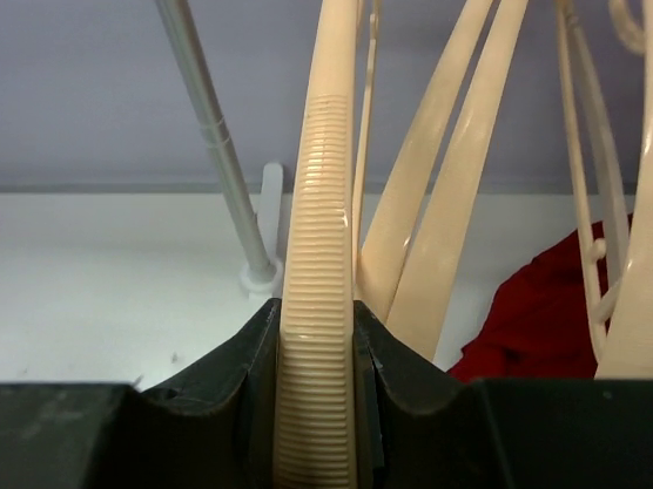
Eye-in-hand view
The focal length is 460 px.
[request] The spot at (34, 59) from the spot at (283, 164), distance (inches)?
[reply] 13.3 in.
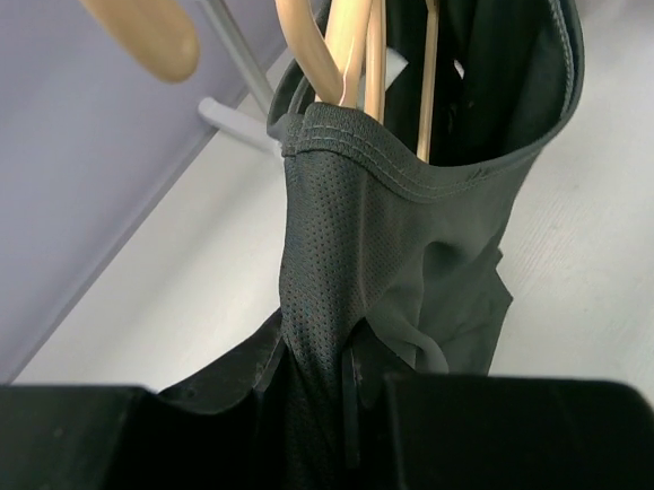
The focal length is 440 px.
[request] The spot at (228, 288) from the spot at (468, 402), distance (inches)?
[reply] 22.1 in.
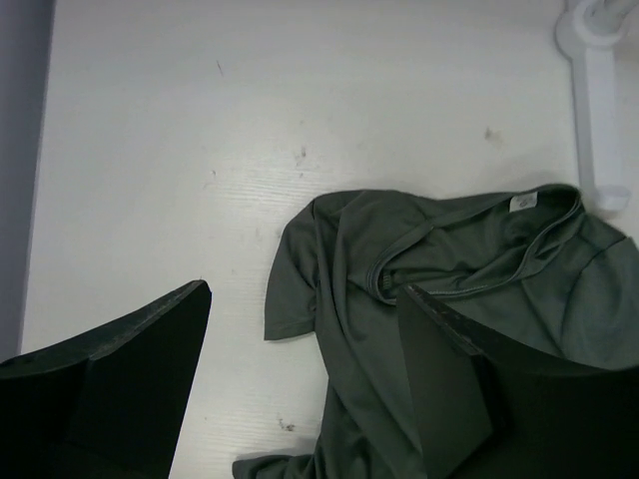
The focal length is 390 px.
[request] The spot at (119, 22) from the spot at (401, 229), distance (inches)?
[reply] 15.2 in.
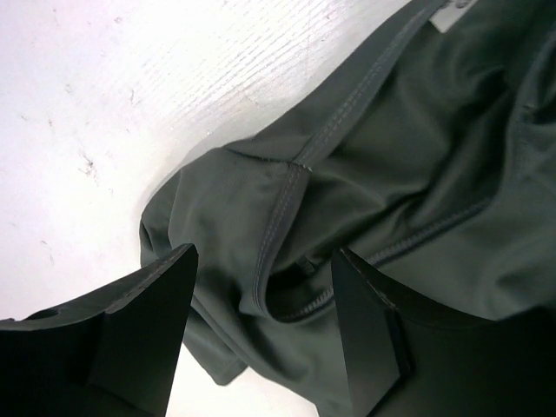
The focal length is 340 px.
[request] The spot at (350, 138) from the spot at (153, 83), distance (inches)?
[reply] 4.5 in.
